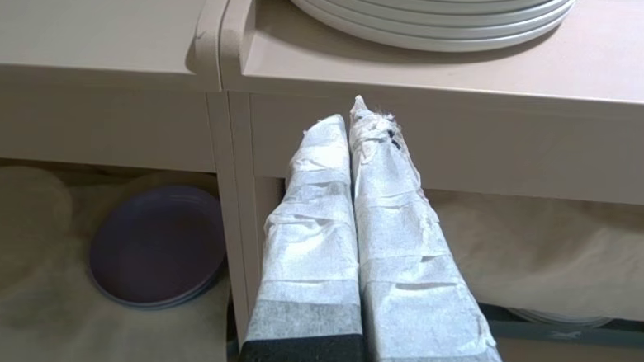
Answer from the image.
Depth to the spot at pixel (19,24), please.
(1) 728 mm (2) 355 mm (3) 1493 mm
2
Estimate how far from the lens the spot at pixel (101,61) is.
(1) 117 mm (2) 332 mm (3) 69 mm (4) 197 mm
2
Determine the distance from the spot at pixel (291,66) to the spot at pixel (514,68).
(1) 241 mm (2) 144 mm
2
